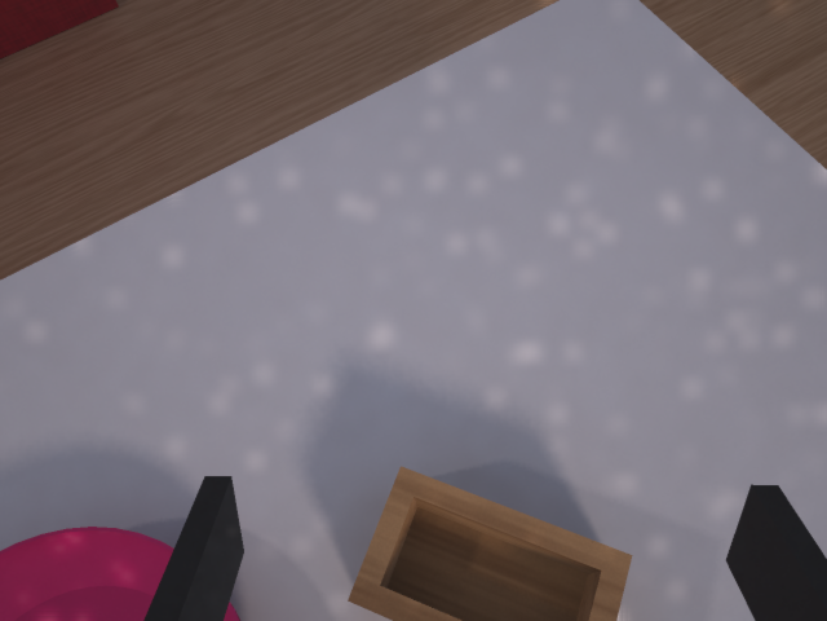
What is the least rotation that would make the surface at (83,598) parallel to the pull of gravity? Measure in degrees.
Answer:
90 deg
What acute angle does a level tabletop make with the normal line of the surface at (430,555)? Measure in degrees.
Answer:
90 deg
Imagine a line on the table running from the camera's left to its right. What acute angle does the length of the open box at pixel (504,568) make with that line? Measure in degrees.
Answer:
21 deg
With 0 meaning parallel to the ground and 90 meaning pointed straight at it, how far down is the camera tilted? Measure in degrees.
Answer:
65 deg
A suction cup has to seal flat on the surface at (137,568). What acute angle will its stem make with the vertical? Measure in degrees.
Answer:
33 deg
